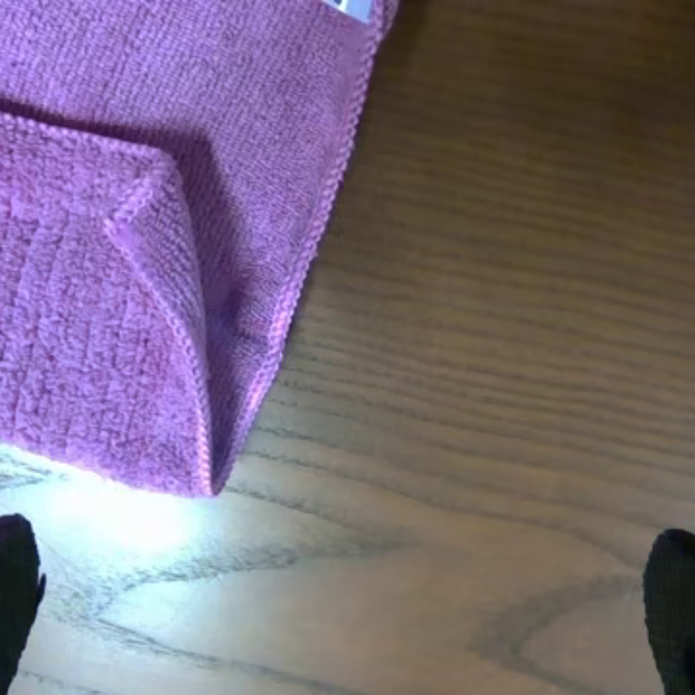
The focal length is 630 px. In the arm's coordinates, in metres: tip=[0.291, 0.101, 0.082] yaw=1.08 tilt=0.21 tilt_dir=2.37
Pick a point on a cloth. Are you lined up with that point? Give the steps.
Cloth: pixel (31, 174)
Spot straight below the gripper: (320, 393)
Gap right in the image ≈ -0.073 m
Gap up in the image ≈ 0.062 m
Image right, in the arm's axes = (cos(yaw), sin(yaw)) = (cos(1.08), sin(1.08)) = (0.471, 0.882)
Image up, in the arm's axes = (-sin(yaw), cos(yaw)) = (-0.882, 0.471)
Move = gap right × image right + gap up × image up = -0.073 × (0.471, 0.882) + 0.062 × (-0.882, 0.471) = (-0.089, -0.035) m
Target = tip + move = (0.291, 0.101) + (-0.089, -0.035) = (0.202, 0.066) m
Distance to move = √((-0.089)² + (-0.035)²) = 0.096 m
Lined up (within 0.02 m)? 0.096 ≥ 0.02, so no
